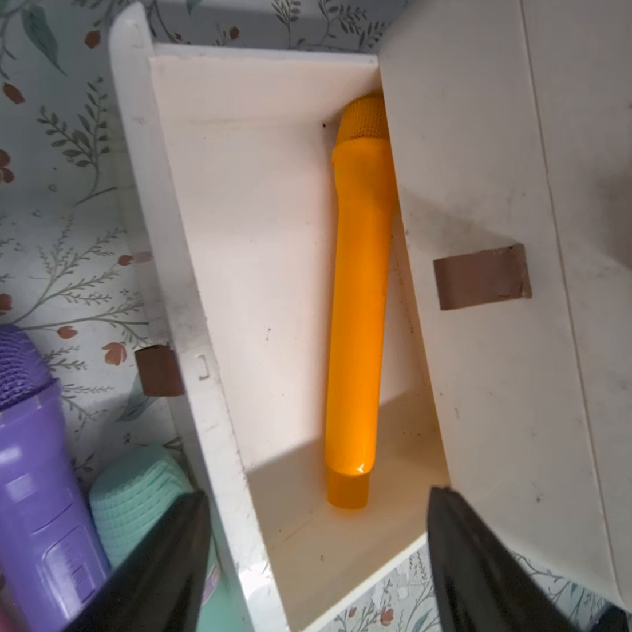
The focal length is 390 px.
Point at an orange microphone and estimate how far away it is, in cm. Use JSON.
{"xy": [356, 309], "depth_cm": 23.6}
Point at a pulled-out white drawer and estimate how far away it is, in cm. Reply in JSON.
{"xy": [181, 285], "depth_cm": 15.1}
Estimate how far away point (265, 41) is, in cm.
25.9
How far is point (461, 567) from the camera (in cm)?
7.3
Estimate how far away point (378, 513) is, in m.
0.23
